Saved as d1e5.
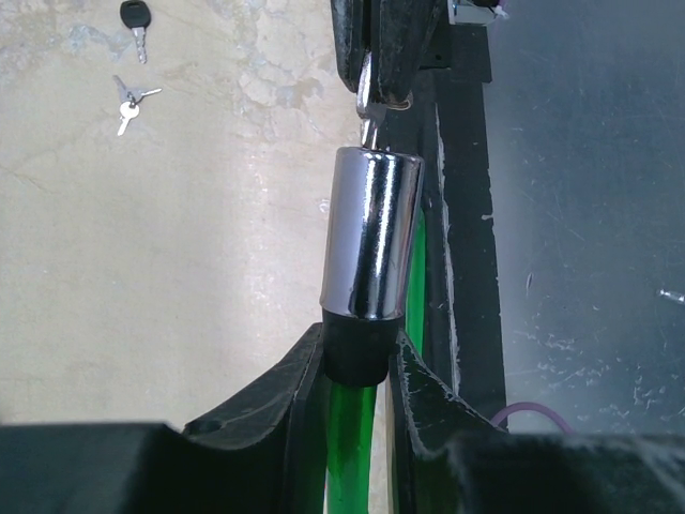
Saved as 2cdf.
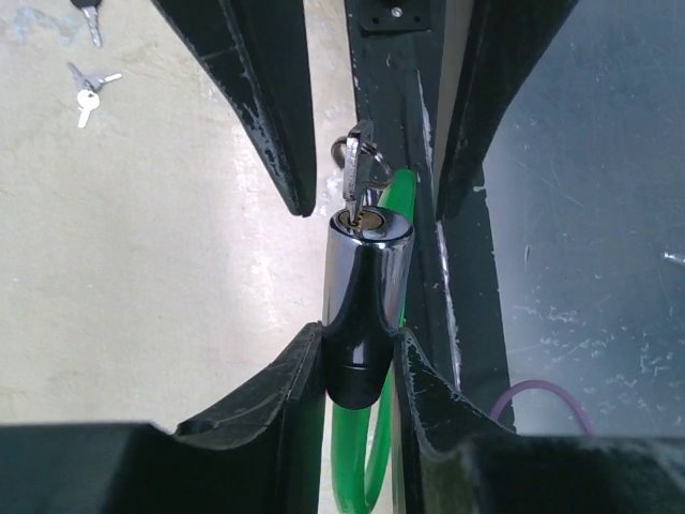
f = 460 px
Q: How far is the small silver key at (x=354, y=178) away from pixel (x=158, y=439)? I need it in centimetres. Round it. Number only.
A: 8
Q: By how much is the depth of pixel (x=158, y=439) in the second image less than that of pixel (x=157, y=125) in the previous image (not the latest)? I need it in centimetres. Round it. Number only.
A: 42
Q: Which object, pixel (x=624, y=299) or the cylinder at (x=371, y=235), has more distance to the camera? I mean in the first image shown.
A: pixel (x=624, y=299)
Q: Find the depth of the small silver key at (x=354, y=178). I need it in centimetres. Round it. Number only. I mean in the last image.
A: 11
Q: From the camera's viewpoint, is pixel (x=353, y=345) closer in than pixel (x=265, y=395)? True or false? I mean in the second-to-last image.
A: False
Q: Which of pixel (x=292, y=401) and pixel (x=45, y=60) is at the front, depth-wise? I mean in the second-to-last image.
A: pixel (x=292, y=401)
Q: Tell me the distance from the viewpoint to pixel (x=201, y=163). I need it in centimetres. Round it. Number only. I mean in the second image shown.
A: 42
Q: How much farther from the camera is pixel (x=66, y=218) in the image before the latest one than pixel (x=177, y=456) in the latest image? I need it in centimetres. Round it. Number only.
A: 40
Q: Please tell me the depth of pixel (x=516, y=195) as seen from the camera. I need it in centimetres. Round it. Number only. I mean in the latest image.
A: 42
